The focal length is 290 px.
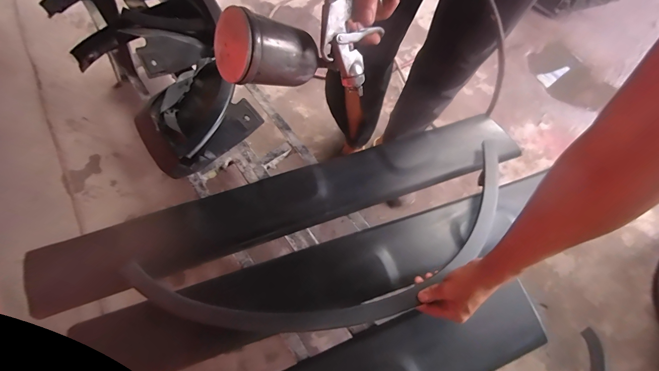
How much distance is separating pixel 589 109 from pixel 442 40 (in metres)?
0.975

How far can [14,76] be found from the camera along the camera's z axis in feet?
3.587

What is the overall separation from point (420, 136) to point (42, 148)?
1323mm

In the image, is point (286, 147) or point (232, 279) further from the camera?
point (286, 147)

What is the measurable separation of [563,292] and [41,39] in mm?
2108

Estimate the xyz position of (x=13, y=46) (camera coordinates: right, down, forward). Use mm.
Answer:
(-1206, -530, 1120)

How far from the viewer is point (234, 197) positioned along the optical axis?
0.630m

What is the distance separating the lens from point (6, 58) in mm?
1098

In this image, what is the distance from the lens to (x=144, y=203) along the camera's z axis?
3.193ft

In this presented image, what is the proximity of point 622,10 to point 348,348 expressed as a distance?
1.871 meters

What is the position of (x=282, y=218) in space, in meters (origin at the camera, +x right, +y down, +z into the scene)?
(-0.097, 0.067, 0.609)

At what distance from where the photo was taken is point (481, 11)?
0.537 m

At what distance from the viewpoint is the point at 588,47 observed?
4.334 feet

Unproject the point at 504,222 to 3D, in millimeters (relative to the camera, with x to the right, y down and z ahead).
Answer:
(353, 74, 593)

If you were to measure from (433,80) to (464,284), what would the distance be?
0.429 metres

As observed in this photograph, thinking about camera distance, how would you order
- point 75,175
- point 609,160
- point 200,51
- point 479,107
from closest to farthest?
1. point 609,160
2. point 200,51
3. point 75,175
4. point 479,107

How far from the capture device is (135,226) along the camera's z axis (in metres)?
0.590

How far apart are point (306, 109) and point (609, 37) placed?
1.398 metres

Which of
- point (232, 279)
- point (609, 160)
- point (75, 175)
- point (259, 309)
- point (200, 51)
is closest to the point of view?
point (609, 160)

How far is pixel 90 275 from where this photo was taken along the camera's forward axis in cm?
55.7

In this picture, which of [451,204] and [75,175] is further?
[75,175]

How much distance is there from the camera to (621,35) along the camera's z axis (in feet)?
4.246

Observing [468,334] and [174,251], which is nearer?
[468,334]
